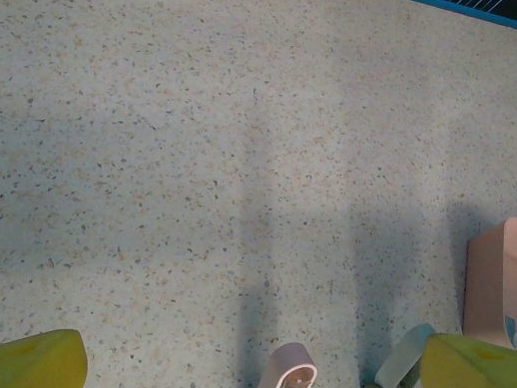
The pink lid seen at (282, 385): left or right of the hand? Right, that's it.
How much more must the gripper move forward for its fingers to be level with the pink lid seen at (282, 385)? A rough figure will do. It's 8 centimetres.
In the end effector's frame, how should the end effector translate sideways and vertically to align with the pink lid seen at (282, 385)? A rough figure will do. It's 2 centimetres right and 11 centimetres down in the gripper's frame.
